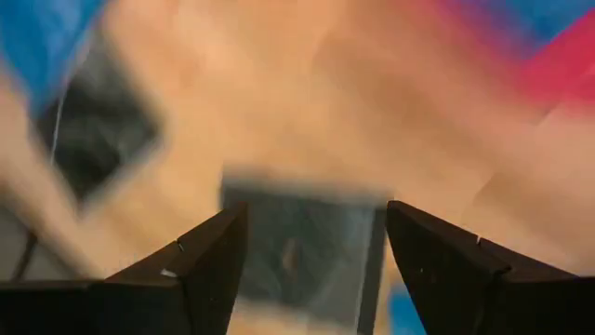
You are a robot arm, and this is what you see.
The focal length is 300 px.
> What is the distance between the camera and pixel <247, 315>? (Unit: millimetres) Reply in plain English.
From where the picture was taken, pixel <247, 315> is about 276 millimetres away.
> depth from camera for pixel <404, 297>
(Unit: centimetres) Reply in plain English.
The distance between the lens and pixel <404, 297> is 23.3 centimetres.
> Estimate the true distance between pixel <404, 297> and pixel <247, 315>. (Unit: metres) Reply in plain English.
The estimated distance from pixel <247, 315> to pixel <404, 297> is 0.140 metres.
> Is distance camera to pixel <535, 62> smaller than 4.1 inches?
no
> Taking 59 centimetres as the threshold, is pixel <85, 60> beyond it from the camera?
no
